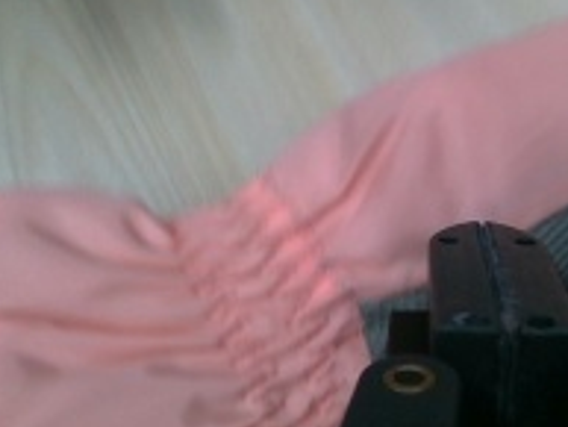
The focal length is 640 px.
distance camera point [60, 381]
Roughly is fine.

About 13 centimetres

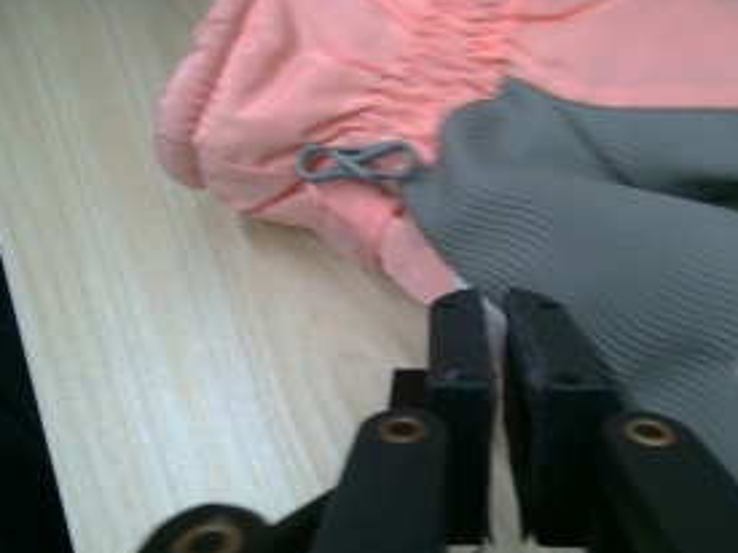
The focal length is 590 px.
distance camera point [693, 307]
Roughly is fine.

About 9 centimetres

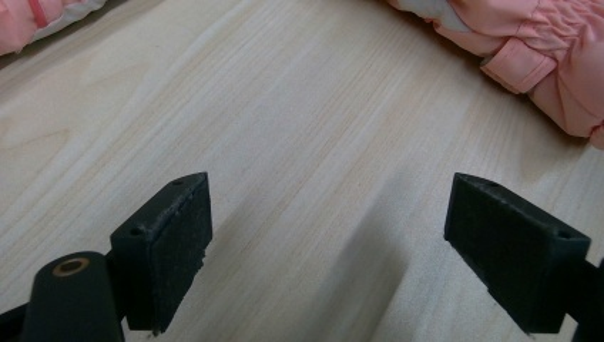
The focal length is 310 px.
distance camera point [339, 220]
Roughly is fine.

About 12 centimetres

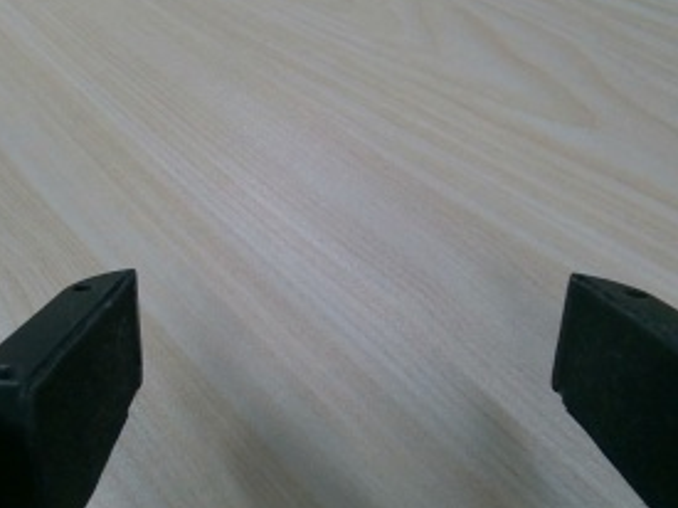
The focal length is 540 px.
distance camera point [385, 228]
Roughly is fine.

About 15 centimetres

